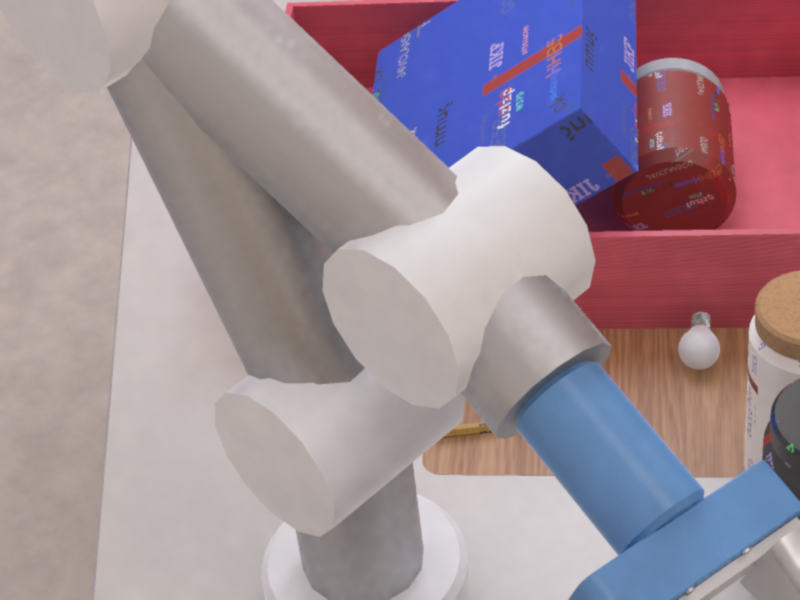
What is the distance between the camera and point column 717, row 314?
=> 1.183 m
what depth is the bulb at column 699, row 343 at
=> 1.150 m
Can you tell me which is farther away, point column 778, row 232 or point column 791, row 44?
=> Point column 791, row 44
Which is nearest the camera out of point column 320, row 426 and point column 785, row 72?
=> Point column 320, row 426
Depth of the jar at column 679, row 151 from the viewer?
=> 1.197 m
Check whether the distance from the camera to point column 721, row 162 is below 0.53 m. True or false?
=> False
